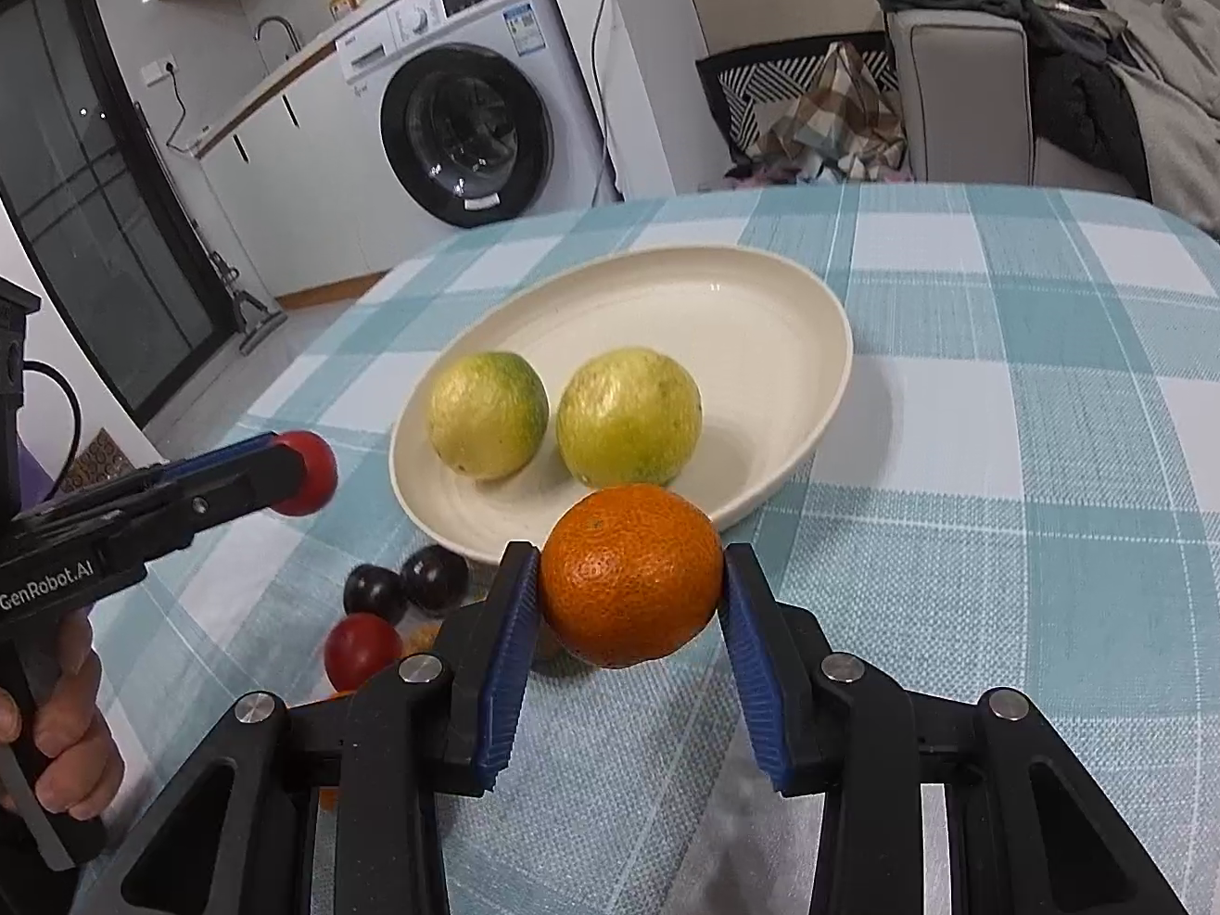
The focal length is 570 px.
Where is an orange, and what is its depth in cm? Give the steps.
Position in the image: (629, 561)
Endpoints: (540, 575), (722, 575)
Size in pixels = 722 − 540 = 182 px
Real size ≈ 3.5 cm
Distance = focal length × real size / size in pixels = 570 × 3.5 / 182 = 11.0 cm
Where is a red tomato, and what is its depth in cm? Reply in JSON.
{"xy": [362, 645], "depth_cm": 15.7}
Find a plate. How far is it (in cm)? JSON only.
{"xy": [758, 331], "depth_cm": 24.9}
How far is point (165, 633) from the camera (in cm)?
22.2
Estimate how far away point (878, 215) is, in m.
0.319
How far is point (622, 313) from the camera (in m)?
0.294
